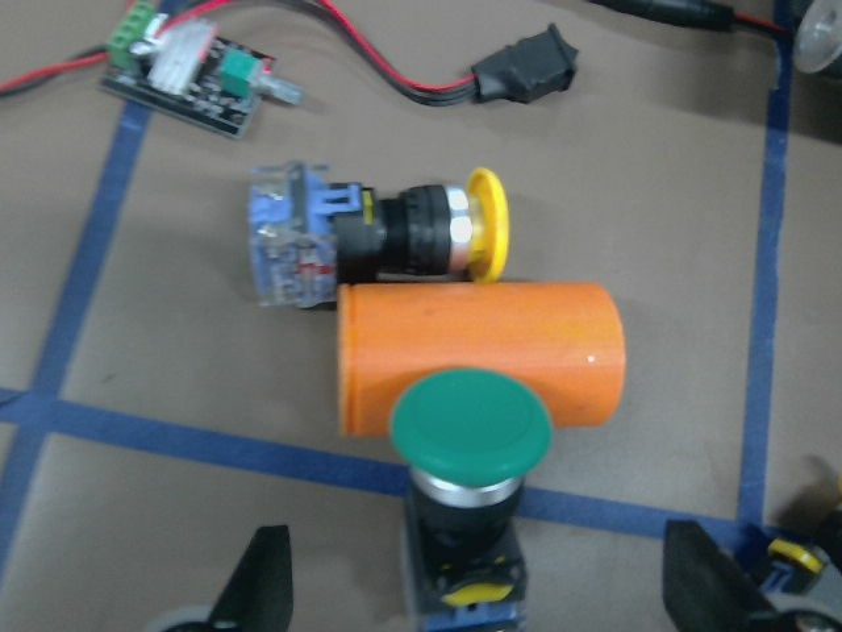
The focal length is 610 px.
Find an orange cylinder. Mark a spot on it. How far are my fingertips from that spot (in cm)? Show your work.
Where the fingertips would meet: at (471, 536), depth ≈ 16.0 cm
Orange cylinder: at (547, 335), depth ≈ 17.7 cm
Ahead = object depth - fingertip depth = 17.7 - 16.0 = 1.7 cm
Right of the fingertips ≈ 2.3 cm
Down from the fingertips ≈ -5.3 cm
Distance = √(ahead² + right² + down²) = √(1.7² + 2.3² + (-5.3)²) = 6.0 cm
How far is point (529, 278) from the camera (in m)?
0.222
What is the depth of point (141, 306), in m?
0.201
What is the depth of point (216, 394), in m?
0.199
